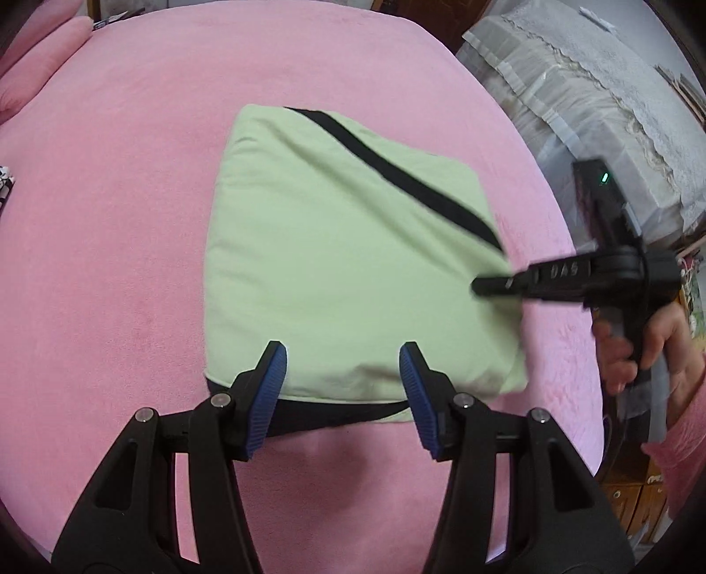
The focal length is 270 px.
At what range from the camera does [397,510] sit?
169mm

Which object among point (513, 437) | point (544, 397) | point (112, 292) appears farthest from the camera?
point (544, 397)

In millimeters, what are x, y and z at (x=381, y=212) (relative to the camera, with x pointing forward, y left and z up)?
(225, -31, 57)

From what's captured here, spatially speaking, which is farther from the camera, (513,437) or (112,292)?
(112,292)

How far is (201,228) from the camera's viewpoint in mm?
212

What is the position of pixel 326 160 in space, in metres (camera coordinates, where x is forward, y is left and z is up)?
(0.226, 0.017, 0.106)

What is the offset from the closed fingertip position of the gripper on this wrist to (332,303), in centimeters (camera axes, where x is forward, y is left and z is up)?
(5.7, 0.9, 1.9)

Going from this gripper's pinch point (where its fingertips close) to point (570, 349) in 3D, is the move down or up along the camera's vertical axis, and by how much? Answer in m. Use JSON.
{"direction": "down", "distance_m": 0.066}

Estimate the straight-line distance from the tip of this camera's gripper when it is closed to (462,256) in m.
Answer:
0.159

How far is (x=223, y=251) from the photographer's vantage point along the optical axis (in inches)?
7.07

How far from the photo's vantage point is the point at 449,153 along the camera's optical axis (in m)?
0.344

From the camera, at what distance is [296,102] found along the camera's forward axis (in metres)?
0.309

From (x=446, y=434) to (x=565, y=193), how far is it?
127.5 cm

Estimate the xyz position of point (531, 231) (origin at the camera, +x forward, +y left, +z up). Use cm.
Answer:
(33.7, -28.2, 7.4)

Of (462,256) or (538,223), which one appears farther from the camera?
(538,223)

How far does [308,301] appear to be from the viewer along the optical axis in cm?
18.3

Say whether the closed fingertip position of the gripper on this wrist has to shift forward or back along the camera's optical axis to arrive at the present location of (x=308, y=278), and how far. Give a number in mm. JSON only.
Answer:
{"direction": "forward", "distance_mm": 58}

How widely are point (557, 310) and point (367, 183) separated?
32.0 cm

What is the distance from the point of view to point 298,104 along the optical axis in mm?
308

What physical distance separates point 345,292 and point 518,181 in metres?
0.395

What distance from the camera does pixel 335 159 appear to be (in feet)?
0.749

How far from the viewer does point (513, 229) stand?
32.1 cm

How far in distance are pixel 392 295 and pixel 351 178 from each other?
0.352ft

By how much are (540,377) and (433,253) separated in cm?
21.8

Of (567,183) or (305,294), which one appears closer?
(305,294)

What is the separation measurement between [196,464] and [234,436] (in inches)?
0.74

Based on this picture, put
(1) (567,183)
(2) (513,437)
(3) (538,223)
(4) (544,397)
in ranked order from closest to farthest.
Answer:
(2) (513,437)
(4) (544,397)
(3) (538,223)
(1) (567,183)
